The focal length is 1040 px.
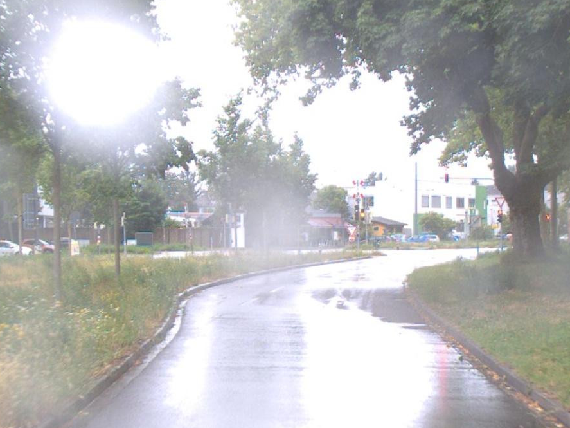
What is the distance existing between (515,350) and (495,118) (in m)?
24.6

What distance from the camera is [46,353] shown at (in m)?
9.58

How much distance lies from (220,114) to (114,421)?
1364 inches

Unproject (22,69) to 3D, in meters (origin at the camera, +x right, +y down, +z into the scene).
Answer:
(-3.97, -2.08, 15.62)

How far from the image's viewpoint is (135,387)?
34.3 ft

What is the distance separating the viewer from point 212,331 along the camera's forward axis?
17.1m

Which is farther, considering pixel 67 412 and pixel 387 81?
pixel 387 81

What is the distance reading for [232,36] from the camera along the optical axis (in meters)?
28.8

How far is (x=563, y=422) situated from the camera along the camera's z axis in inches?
349

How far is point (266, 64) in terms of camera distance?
94.5ft

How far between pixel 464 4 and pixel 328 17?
3440mm

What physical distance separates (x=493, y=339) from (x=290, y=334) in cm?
334

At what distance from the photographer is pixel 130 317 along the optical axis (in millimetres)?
15404

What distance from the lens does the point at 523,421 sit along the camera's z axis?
29.2ft

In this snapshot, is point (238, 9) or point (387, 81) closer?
point (387, 81)

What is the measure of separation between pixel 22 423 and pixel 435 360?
677 cm

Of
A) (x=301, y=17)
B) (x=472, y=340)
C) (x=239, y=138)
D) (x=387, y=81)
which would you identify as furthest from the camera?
(x=239, y=138)

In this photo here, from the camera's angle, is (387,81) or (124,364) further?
(387,81)

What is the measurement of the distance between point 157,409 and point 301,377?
8.56 ft

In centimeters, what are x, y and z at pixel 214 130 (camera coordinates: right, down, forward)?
(-292, -332, 4338)

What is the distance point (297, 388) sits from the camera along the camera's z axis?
1056 cm

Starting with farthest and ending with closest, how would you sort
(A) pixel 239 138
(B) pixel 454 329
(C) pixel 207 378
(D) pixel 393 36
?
(A) pixel 239 138 > (D) pixel 393 36 > (B) pixel 454 329 > (C) pixel 207 378

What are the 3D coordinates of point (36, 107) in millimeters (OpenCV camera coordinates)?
(-3890, -1586, 16183)
